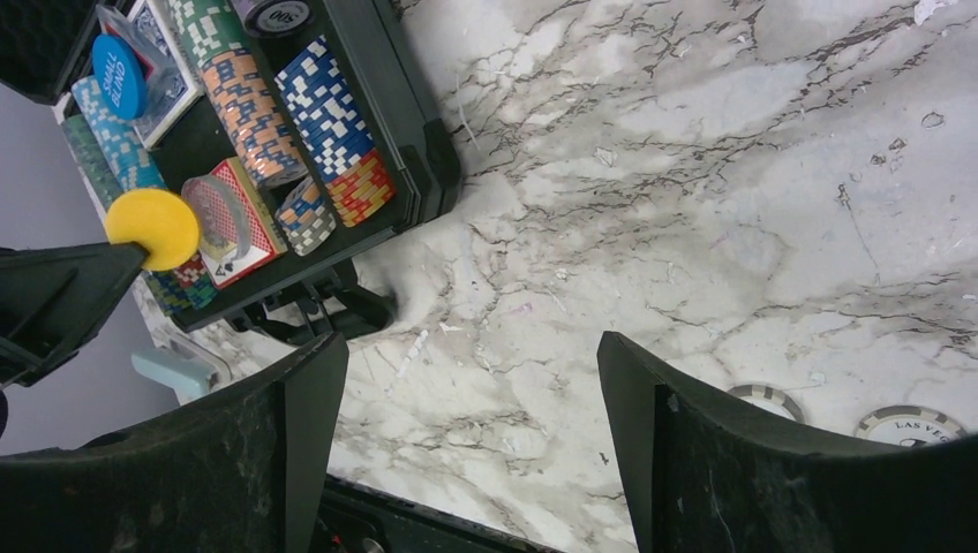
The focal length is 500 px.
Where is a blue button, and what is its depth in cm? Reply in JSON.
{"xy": [117, 68], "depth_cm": 30.2}
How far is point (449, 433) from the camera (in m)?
0.378
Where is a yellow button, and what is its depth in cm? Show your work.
Location: (151, 219)
Edges: (140, 245), (178, 195)
Size in the image = √((178 - 140)² + (245 - 195)²) = 63 px
True size ≈ 3.7 cm
Depth = focal length × true size / size in the image = 500 × 3.7 / 63 = 29.4 cm
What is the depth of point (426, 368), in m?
0.365
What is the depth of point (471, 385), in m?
0.347
